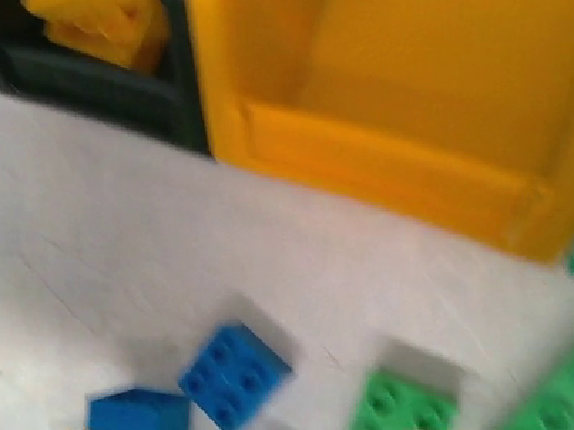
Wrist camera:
Q1. How far does the camera sit from the yellow-orange bin near 396,177, in m?
A1. 0.179 m

Q2. how far away is the black bin near 69,84 from the camera in this shot
In m, please.
A2. 0.224 m

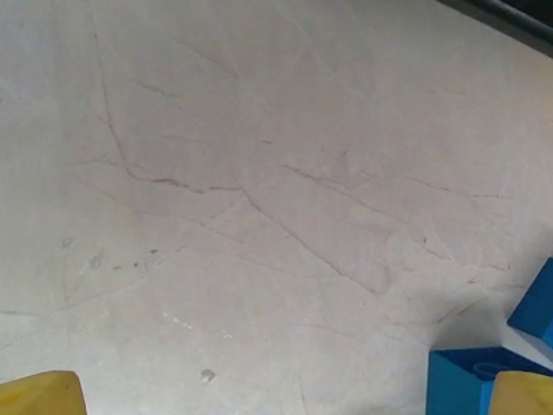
Q3. How far does the camera sit from the surface at 552,100, in m?
A3. 0.204 m

Q4. how far away is the surface at 485,404 from the camera in this shot
In m, please.
A4. 0.167 m

